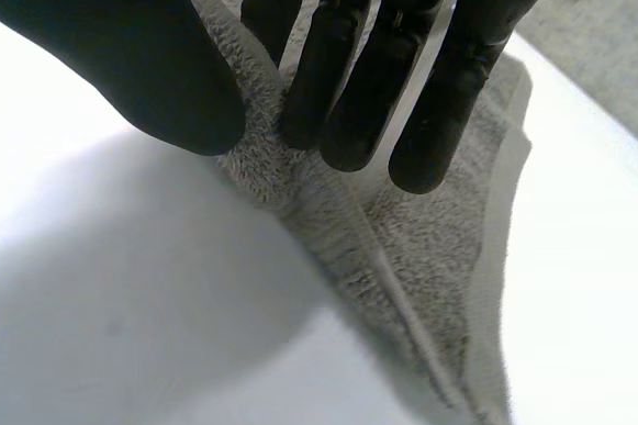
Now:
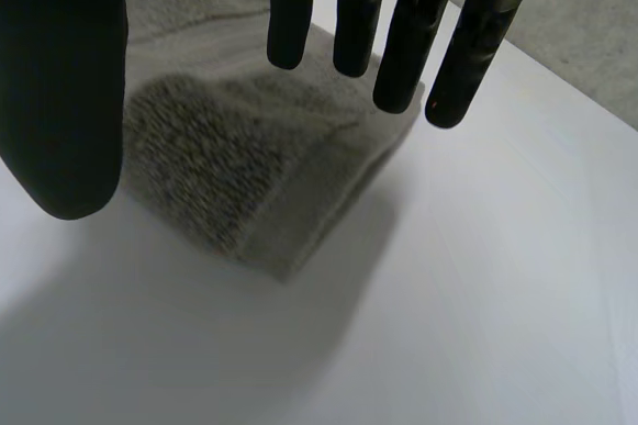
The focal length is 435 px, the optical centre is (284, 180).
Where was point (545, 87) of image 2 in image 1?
out of view
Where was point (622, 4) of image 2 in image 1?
out of view
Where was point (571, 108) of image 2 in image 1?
out of view
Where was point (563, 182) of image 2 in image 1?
out of view
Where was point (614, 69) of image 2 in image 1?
out of view
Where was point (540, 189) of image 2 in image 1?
out of view
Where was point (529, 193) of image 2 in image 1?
out of view
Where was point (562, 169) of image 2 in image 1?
out of view
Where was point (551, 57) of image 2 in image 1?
out of view
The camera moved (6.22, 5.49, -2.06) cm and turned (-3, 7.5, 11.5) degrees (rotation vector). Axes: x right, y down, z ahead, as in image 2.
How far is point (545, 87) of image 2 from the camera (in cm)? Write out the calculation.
In image 1: out of view, so can't triangulate
Estimated depth ≈ 50.9 cm
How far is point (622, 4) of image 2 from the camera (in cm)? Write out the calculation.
In image 1: out of view, so can't triangulate
Estimated depth ≈ 49.8 cm
